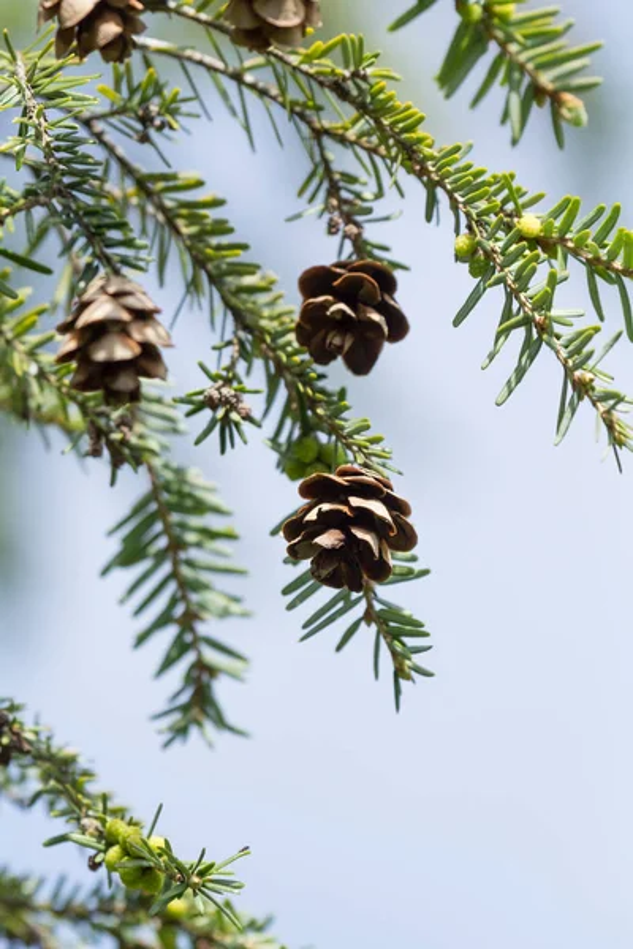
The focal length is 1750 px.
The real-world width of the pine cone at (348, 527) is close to 17 mm.
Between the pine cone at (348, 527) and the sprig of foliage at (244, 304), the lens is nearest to the pine cone.
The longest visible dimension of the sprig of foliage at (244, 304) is 70 mm.
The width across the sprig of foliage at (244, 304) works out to 22 mm.
